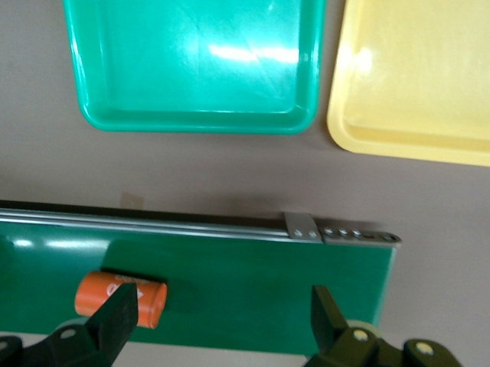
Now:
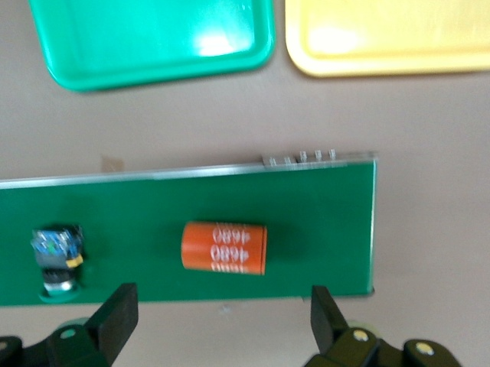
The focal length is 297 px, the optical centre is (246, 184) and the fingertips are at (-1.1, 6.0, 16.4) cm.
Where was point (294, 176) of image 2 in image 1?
[316, 248]
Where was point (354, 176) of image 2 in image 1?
[373, 256]
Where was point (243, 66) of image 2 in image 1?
[280, 132]
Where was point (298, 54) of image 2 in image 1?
[336, 130]
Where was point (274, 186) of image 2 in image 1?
[296, 255]
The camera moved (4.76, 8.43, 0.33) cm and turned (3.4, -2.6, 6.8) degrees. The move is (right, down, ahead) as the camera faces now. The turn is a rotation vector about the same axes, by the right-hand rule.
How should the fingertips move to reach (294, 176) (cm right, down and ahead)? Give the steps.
Same point in image 1: (316, 248)
Lens distortion: small
Corrected for the turn = (316, 248) rotated by (-3.4, 2.6, -6.8) degrees = (340, 258)
Disparity in y = 258 − 176 = 82 px
Pixels from centre = 258 − 184 = 74 px
Depth = (focal length × move down − pixels from centre × move ahead) ÷ disparity = (297 × 8.43 − 74 × 0.33) ÷ 82 = (2503.71 − 24.42) ÷ 82 = 2479.29 ÷ 82 = 30.2 cm
Right of the camera = (x − centre x) × depth ÷ focal length = (294 − 246) × 30.2 ÷ 297 = 4.9 cm
Down from the camera = (y − centre y) × depth ÷ focal length = (176 − 184) × 30.2 ÷ 297 = -0.8 cm
From the fingertips = (right, down, depth) − fingertips = (4.9, -0.8, 30.2) − (-1.1, 6.0, 16.4) = (6.0, -6.8, 13.8) cm
Between the fingers? no
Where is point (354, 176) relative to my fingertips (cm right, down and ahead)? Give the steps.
Same point in image 1: (373, 256)
Lens distortion: small
Corrected for the turn = (373, 256) rotated by (-3.4, 2.6, -6.8) degrees = (400, 260)
Disparity in y = 260 − 176 = 84 px
Pixels from centre = 260 − 184 = 76 px
Depth = (focal length × move down − pixels from centre × move ahead) ÷ disparity = (297 × 8.43 − 76 × 0.33) ÷ 84 = (2503.71 − 25.08) ÷ 84 = 2478.63 ÷ 84 = 29.5 cm
Right of the camera = (x − centre x) × depth ÷ focal length = (354 − 246) × 29.5 ÷ 297 = 10.7 cm
Down from the camera = (y − centre y) × depth ÷ focal length = (176 − 184) × 29.5 ÷ 297 = -0.8 cm
From the fingertips = (right, down, depth) − fingertips = (10.7, -0.8, 29.5) − (-1.1, 6.0, 16.4) = (11.8, -6.8, 13.1) cm
Between the fingers? no
